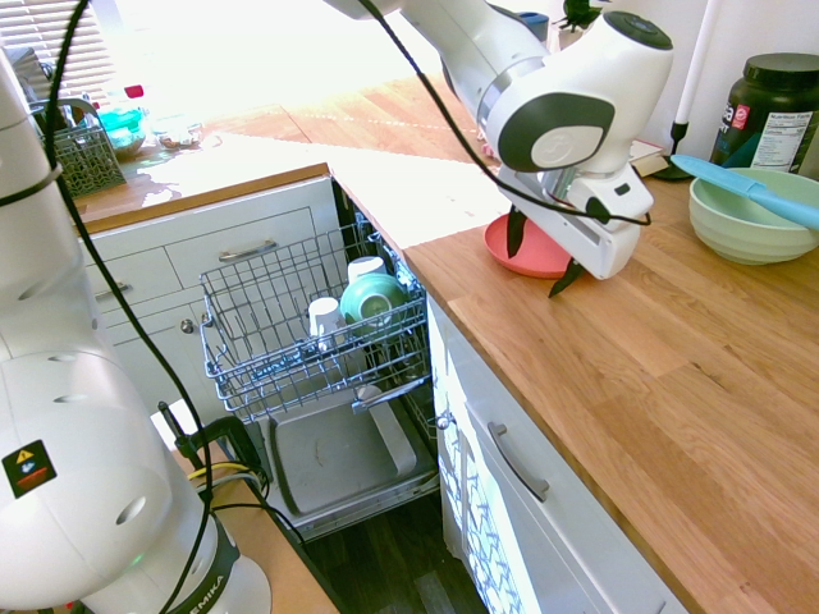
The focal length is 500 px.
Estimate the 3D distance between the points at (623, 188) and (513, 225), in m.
0.182
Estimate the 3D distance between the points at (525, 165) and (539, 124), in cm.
4.4
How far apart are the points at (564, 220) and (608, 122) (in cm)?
16.1
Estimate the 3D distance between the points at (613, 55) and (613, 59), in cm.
0.3
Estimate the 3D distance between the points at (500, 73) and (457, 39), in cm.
6.4
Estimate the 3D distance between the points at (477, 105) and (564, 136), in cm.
9.0
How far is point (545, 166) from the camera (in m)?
0.467
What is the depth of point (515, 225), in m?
0.687
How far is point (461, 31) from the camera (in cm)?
47.0
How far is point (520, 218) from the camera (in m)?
0.671
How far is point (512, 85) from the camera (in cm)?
43.8
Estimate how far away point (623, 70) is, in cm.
43.1
